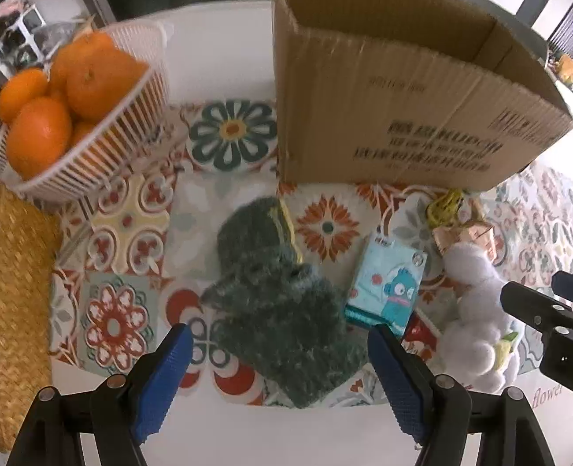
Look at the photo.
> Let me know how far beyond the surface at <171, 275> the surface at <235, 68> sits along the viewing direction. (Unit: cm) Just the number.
7.4
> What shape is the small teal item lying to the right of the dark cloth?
It is rectangular.
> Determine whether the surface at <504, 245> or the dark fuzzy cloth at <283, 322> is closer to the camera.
dark fuzzy cloth at <283, 322>
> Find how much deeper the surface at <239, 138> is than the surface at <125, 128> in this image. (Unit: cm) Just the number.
4.9
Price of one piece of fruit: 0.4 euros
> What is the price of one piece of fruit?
0.4 euros
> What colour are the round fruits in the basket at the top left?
Orange
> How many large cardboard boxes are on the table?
There is one large cardboard box.
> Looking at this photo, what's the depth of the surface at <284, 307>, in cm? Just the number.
18.6
